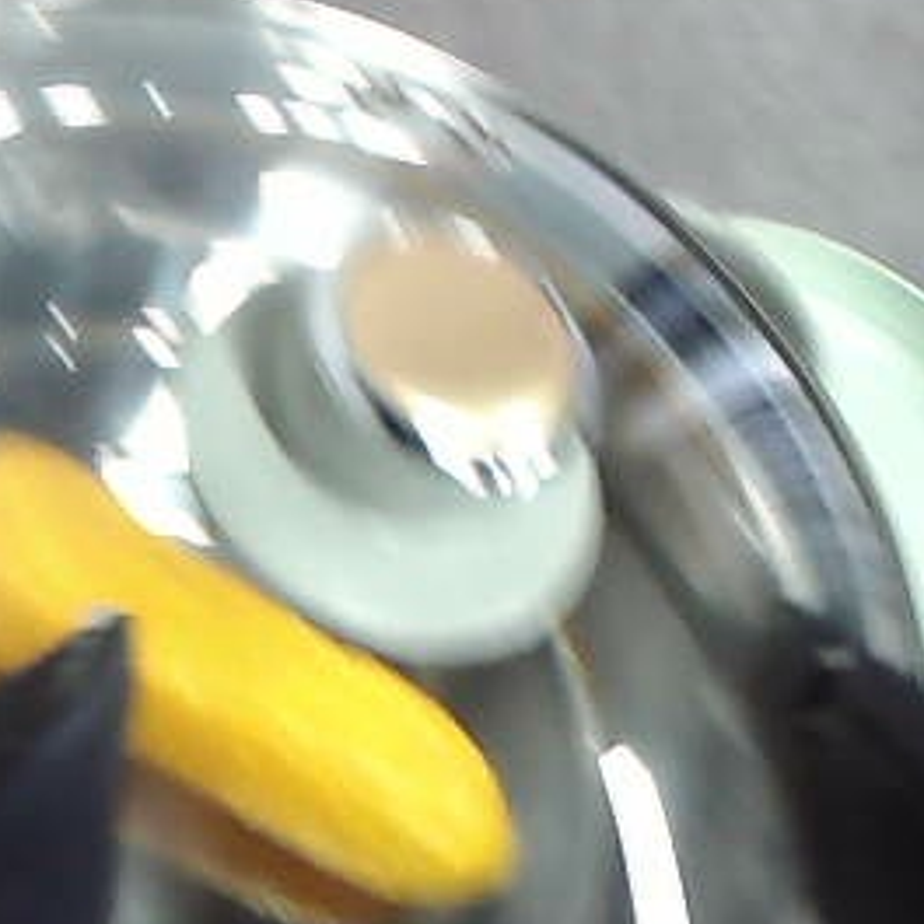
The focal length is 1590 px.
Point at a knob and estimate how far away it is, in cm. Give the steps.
Location: (446, 358)
Edge pixels: (371, 241), (550, 447)
Span in the image = sqrt((550 - 371)^2 + (447 - 241)^2) = 273 px
Physical span ≈ 4.1 cm
Depth = focal length * physical span / span in the image = 1590 * 4.1 / 273 = 23.9 cm
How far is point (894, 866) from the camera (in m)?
0.10
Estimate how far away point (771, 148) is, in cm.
63.0
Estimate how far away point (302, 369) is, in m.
0.23
